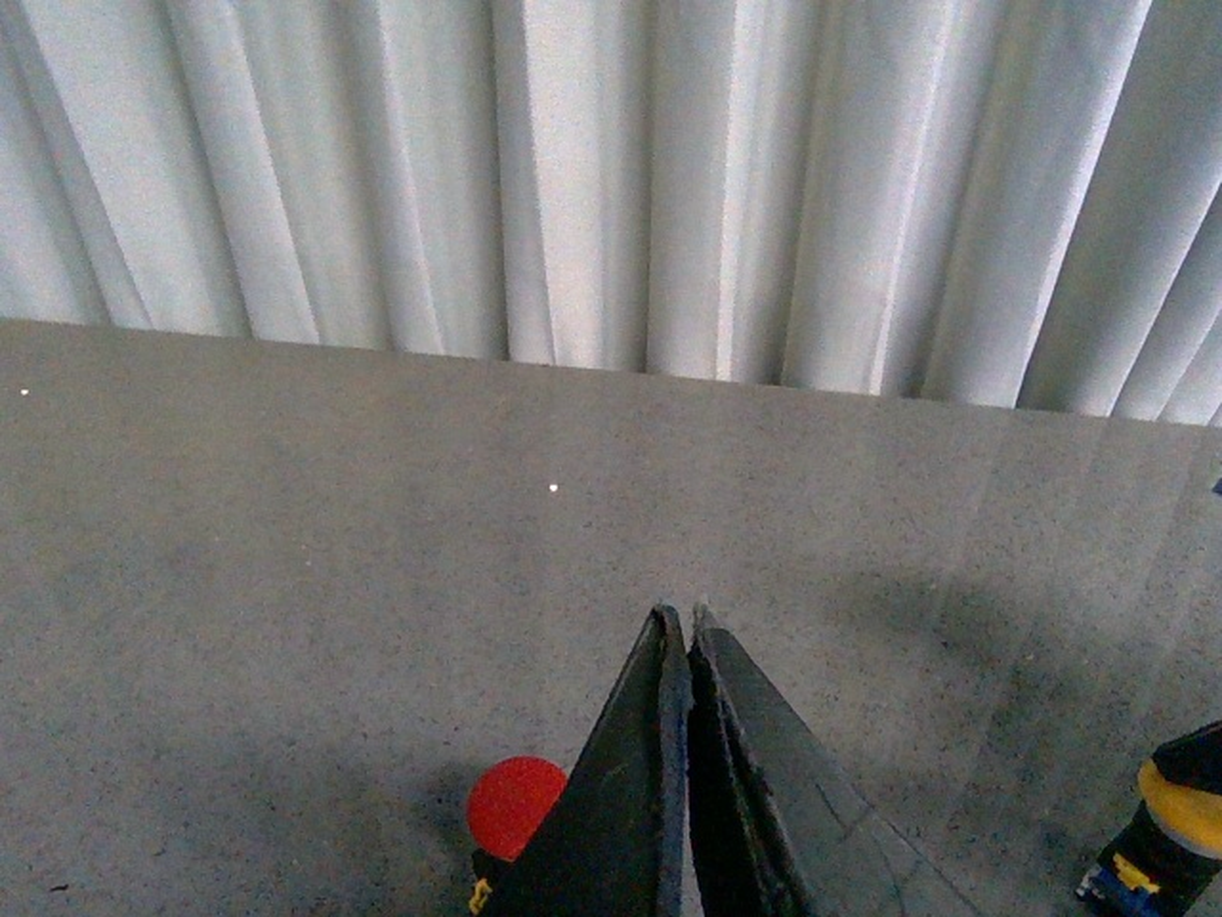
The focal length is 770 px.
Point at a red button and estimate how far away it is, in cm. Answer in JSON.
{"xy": [518, 801], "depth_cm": 26.2}
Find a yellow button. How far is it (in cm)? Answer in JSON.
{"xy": [1186, 805], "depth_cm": 26.8}
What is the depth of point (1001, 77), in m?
0.56
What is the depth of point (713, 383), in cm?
72.6
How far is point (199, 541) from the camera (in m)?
0.51
